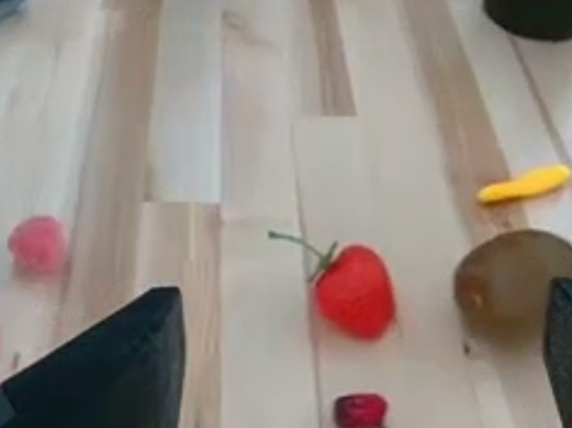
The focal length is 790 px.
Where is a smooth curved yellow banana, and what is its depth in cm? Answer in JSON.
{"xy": [541, 181], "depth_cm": 47.4}
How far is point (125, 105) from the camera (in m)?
0.503
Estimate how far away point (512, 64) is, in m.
0.582
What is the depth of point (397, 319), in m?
0.403
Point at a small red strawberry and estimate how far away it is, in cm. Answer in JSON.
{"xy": [354, 285], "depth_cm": 37.8}
